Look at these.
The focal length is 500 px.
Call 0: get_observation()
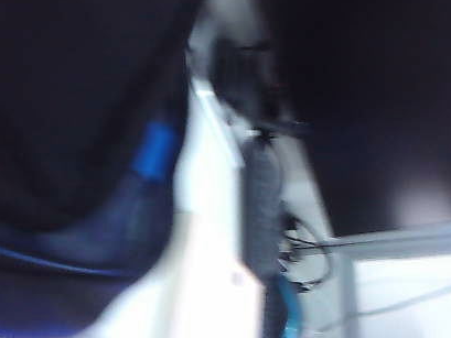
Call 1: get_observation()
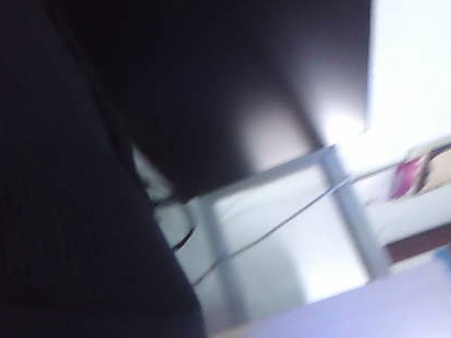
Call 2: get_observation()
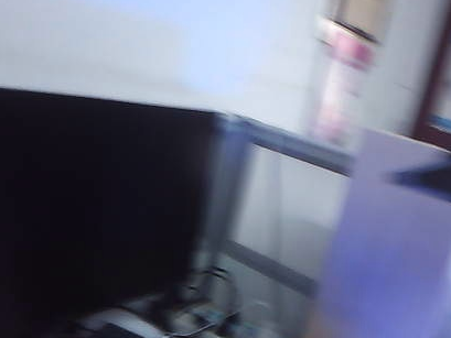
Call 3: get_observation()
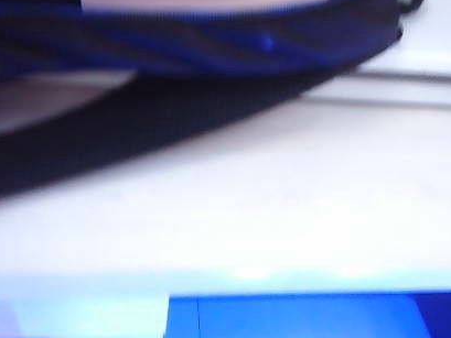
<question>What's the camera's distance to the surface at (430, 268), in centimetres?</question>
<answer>29.5 cm</answer>
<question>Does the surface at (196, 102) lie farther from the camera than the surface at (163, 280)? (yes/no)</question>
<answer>Yes</answer>
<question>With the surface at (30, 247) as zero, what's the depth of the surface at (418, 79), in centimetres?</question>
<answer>12.5 cm</answer>
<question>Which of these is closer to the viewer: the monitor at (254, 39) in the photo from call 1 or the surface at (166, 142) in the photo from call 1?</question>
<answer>The monitor at (254, 39) in the photo from call 1</answer>
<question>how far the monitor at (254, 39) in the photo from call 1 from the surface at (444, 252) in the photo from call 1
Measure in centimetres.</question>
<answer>176.6 cm</answer>
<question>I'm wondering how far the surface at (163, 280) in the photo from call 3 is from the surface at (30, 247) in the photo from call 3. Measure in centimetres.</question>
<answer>7.1 cm</answer>
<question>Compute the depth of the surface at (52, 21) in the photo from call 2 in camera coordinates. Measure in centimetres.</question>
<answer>73.0 cm</answer>
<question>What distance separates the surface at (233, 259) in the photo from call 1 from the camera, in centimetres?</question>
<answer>95.2 cm</answer>
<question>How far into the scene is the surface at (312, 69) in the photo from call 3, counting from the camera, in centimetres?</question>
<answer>31.6 cm</answer>
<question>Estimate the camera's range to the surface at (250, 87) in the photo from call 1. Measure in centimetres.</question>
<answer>61.7 cm</answer>
